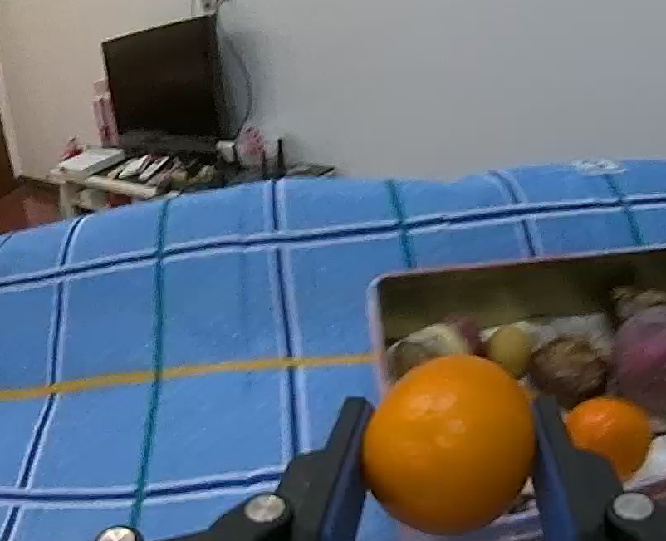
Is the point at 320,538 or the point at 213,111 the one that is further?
the point at 213,111

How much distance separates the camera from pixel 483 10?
3.689 ft

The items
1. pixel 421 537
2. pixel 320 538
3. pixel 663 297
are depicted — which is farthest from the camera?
pixel 663 297

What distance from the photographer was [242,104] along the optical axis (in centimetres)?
175.9

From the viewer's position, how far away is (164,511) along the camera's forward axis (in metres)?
0.20

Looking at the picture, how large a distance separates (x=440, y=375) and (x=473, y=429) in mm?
15

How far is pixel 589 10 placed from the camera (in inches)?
37.91

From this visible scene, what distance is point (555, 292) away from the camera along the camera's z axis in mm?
266

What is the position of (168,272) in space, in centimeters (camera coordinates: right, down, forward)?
(-10.6, 0.1, 31.4)

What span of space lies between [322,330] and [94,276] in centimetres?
16.2

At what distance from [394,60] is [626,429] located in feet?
4.43

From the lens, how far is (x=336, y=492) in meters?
0.09

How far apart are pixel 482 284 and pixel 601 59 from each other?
104.2 cm

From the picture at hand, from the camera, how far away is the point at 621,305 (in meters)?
0.24

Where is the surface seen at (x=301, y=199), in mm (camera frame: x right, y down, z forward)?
(-21, -46, 330)

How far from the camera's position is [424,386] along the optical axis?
0.329 ft

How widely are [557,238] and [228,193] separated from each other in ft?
0.72

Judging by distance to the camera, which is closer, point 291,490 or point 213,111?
point 291,490

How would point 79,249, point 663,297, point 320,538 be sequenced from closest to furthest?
point 320,538
point 663,297
point 79,249

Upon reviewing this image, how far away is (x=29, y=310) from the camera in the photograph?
310 millimetres

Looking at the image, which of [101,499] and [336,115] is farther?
[336,115]

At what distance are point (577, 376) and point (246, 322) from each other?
18.6 cm

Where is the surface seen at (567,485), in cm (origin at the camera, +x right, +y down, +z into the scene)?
(4.0, 3.9, 7.8)
